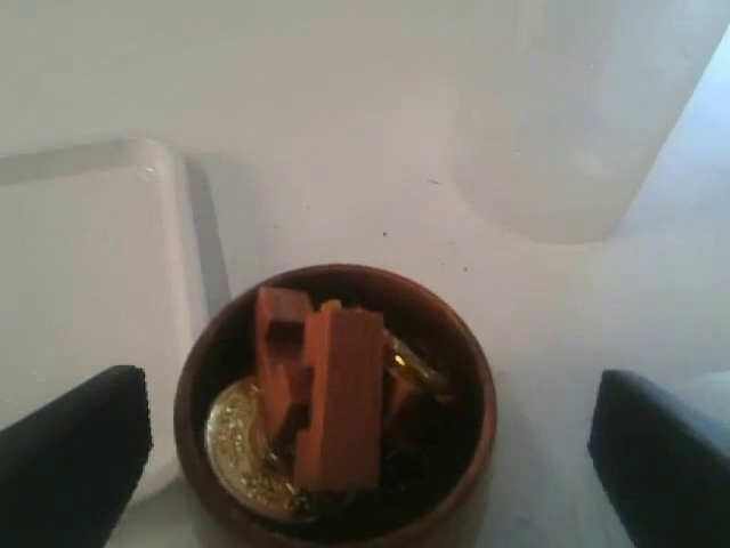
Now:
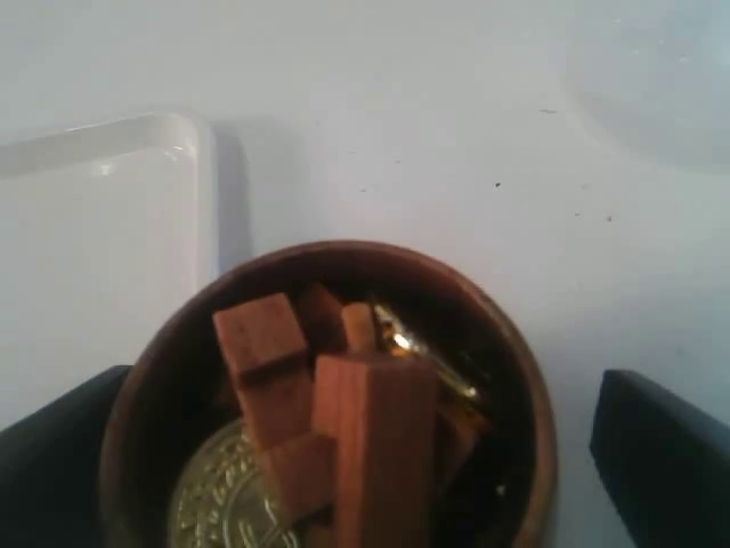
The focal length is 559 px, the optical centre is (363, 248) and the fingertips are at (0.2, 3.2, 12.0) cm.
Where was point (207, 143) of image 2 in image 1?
[180, 170]
